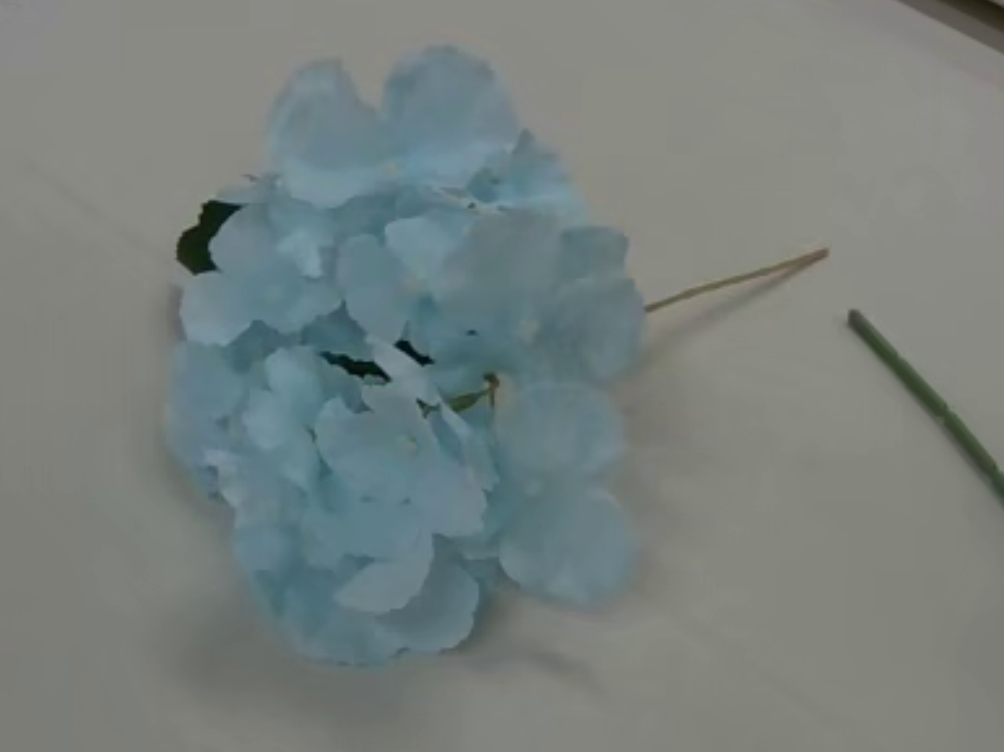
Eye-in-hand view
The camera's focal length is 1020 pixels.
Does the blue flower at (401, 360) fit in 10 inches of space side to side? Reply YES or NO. YES
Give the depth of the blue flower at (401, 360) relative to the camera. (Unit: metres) 0.260 metres
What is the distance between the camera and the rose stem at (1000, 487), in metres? 0.396 metres
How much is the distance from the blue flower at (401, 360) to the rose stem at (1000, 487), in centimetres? 24.7 centimetres
